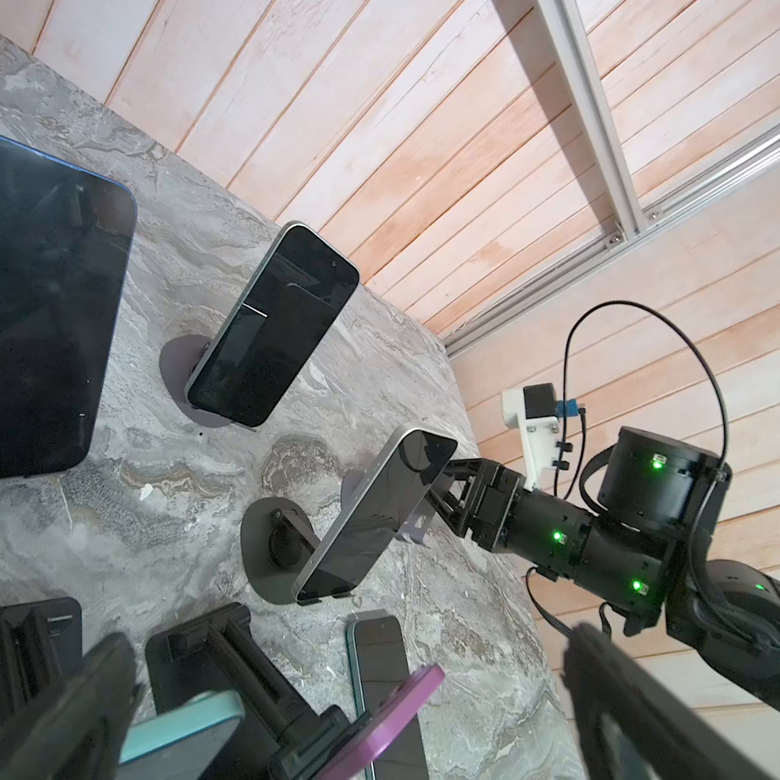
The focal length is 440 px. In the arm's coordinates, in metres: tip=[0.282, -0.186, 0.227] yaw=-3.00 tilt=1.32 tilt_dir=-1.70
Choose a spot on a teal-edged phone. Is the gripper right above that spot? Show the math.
Teal-edged phone: at (173, 745)
Going straight down, the gripper lands at: (193, 691)
Error right in the picture ≈ -0.003 m
Error up in the picture ≈ -0.012 m
Picture right, in the arm's axes = (cos(yaw), sin(yaw)) = (cos(-3.00), sin(-3.00)) = (-0.990, -0.141)
Picture up, in the arm's axes = (-sin(yaw), cos(yaw)) = (0.141, -0.990)
Move = error right × picture right + error up × picture up = -0.003 × (-0.990, -0.141) + (-0.012) × (0.141, -0.990) = (0.001, 0.012) m
Target = tip + move = (0.282, -0.186) + (0.001, 0.012) = (0.283, -0.174) m
Distance to move = √(0.001² + 0.012²) = 0.012 m
Lined up (within 0.02 m)? 0.012 < 0.02, so yes
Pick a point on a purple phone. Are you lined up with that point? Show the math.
Purple phone: at (407, 700)
Going straight down, the gripper lands at: (193, 691)
Error right in the picture ≈ 0.102 m
Error up in the picture ≈ 0.011 m, ignoring height (the point only appears below the landing spot because of the viewpoint)
Picture right, in the arm's axes = (cos(yaw), sin(yaw)) = (cos(-3.00), sin(-3.00)) = (-0.990, -0.141)
Picture up, in the arm's axes = (-sin(yaw), cos(yaw)) = (0.141, -0.990)
Move = error right × picture right + error up × picture up = 0.102 × (-0.990, -0.141) + 0.011 × (0.141, -0.990) = (-0.099, -0.025) m
Target = tip + move = (0.282, -0.186) + (-0.099, -0.025) = (0.183, -0.211) m
Distance to move = √((-0.099)² + (-0.025)²) = 0.102 m
Lined up (within 0.02 m)? 0.102 ≥ 0.02, so no
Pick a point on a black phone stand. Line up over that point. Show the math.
Black phone stand: at (203, 656)
Going straight down, the gripper lands at: (193, 691)
Error right in the picture ≈ 0.073 m
Error up in the picture ≈ 0.043 m
Picture right, in the arm's axes = (cos(yaw), sin(yaw)) = (cos(-3.00), sin(-3.00)) = (-0.990, -0.141)
Picture up, in the arm's axes = (-sin(yaw), cos(yaw)) = (0.141, -0.990)
Move = error right × picture right + error up × picture up = 0.073 × (-0.990, -0.141) + 0.043 × (0.141, -0.990) = (-0.066, -0.053) m
Target = tip + move = (0.282, -0.186) + (-0.066, -0.053) = (0.216, -0.239) m
Distance to move = √((-0.066)² + (-0.053)²) = 0.085 m
Lined up already (within 0.02 m)? 0.085 ≥ 0.02, so no
